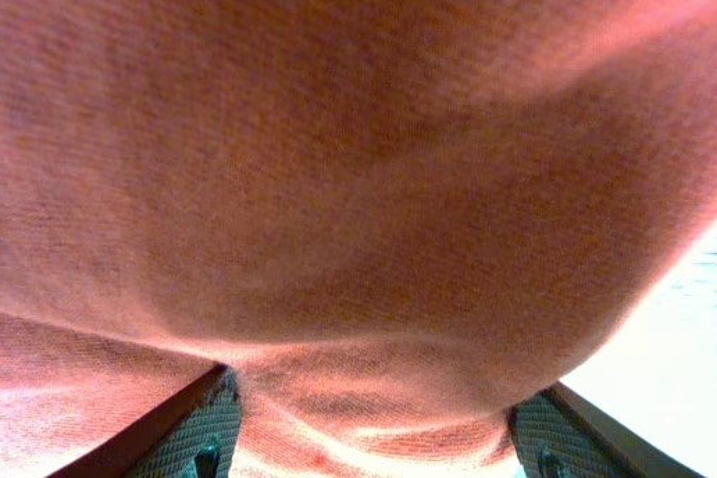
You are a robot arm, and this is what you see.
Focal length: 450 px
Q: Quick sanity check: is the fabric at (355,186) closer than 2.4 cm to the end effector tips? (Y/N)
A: N
